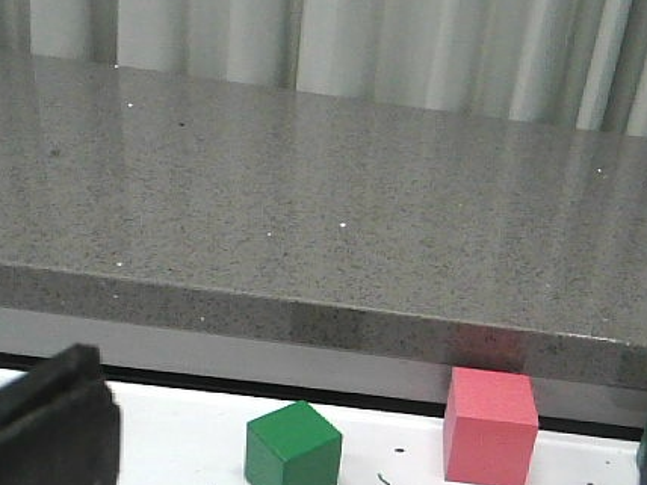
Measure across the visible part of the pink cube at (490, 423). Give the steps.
Physical size ≈ 8.3 cm
Edges: (483, 484), (497, 372)
Size in pixels = √((497 - 483)² + (484 - 372)²) = 113 px
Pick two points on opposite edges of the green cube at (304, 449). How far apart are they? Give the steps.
Physical size ≈ 7.4 cm
Edges: (246, 479), (338, 433)
Size in pixels = √((338 - 246)² + (479 - 433)²) = 103 px
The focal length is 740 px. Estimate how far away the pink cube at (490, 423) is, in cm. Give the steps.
Depth = focal length · physical size / size in pixels = 740 · 8.3 / 113 = 54.4 cm
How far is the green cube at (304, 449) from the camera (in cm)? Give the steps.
Depth = focal length · physical size / size in pixels = 740 · 7.4 / 103 = 53.2 cm
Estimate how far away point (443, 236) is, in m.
0.711
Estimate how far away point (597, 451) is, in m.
0.600
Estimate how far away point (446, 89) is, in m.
1.124
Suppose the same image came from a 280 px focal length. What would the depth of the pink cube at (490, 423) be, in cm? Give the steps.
Depth = focal length · physical size / size in pixels = 280 · 8.3 / 113 = 20.6 cm
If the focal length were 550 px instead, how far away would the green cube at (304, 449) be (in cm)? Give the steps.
Depth = focal length · physical size / size in pixels = 550 · 7.4 / 103 = 39.5 cm
